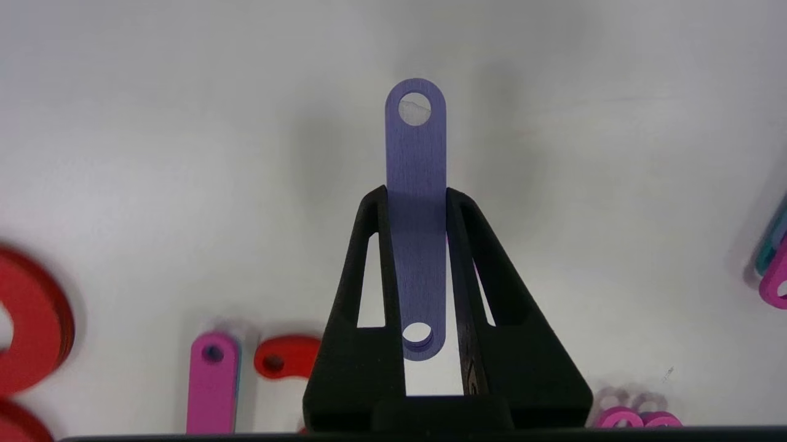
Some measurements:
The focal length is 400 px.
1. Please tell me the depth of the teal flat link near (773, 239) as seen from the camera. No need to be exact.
~17 cm
